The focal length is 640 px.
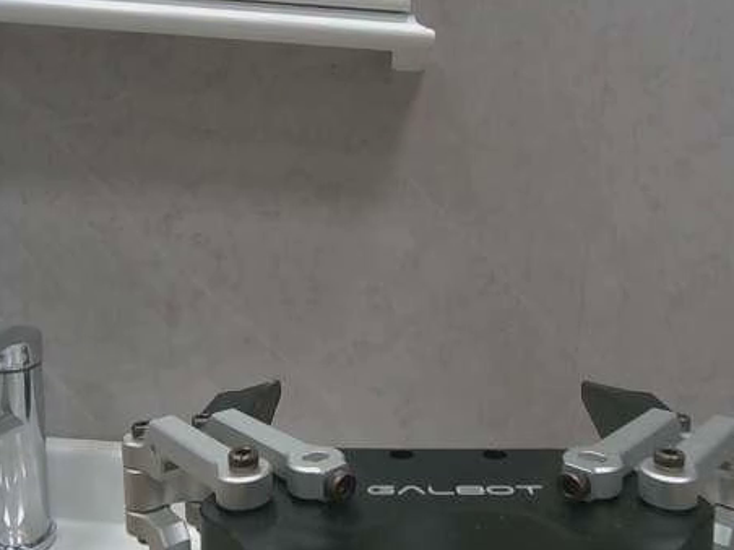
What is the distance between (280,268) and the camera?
57.9cm

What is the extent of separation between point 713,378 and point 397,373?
29.9 cm

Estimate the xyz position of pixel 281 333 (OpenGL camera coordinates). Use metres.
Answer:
(-0.078, -0.053, -0.589)

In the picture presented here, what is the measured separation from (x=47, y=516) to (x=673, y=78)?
66.7cm

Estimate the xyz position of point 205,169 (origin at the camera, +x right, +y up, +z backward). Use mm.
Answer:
(-144, 95, -567)

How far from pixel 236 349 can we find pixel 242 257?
0.087 meters

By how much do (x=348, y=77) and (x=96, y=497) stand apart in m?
0.441

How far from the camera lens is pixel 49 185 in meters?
0.576

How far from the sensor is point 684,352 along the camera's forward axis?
57.7 cm

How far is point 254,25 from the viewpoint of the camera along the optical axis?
0.441 metres

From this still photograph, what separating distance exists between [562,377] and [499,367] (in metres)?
0.061

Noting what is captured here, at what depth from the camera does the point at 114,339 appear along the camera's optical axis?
59.7 centimetres

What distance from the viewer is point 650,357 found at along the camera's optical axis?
22.78 inches

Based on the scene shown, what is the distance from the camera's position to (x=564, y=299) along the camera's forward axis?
0.573m

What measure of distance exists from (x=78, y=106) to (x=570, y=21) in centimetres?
44.0

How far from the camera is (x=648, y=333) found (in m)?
0.575

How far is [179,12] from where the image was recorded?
0.439 m

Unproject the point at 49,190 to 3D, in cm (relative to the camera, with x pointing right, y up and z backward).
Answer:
(-28.5, 7.6, -57.6)
